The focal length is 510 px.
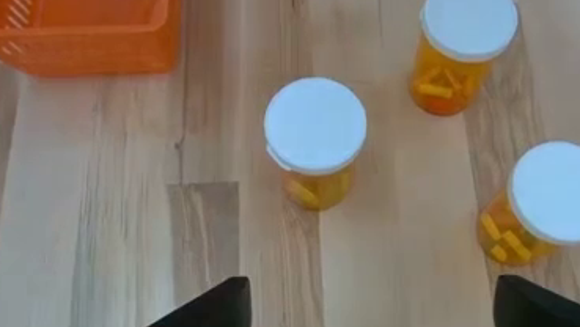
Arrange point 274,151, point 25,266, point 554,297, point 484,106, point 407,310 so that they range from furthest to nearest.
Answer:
point 484,106
point 25,266
point 407,310
point 274,151
point 554,297

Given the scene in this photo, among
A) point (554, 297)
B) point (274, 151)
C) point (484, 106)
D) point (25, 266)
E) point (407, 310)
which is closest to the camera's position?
point (554, 297)

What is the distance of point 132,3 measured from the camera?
1.108 feet

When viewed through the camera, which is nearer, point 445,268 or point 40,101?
point 445,268

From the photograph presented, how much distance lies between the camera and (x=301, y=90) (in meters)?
0.231

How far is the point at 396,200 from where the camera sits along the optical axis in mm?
277

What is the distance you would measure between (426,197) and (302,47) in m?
0.120

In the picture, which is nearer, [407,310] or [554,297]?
[554,297]

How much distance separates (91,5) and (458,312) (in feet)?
0.940

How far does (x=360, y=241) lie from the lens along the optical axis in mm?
269

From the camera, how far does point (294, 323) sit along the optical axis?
0.254 metres

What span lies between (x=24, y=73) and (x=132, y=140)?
3.30 inches

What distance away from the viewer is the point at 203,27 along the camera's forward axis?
330 mm

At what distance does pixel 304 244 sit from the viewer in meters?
0.270

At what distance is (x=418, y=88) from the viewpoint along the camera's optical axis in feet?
0.949

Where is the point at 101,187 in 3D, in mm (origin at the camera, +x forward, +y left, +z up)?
(291, 104, -14)

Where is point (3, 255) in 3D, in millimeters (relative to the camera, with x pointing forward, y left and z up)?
(279, 152, -50)

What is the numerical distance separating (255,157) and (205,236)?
5.2 cm

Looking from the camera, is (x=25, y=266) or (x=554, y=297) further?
(x=25, y=266)

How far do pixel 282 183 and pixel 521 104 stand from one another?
14.9 centimetres

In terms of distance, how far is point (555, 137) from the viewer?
285 mm

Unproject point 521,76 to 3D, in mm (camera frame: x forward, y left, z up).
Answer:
(303, -140, 53)

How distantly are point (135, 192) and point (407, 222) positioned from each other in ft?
0.494
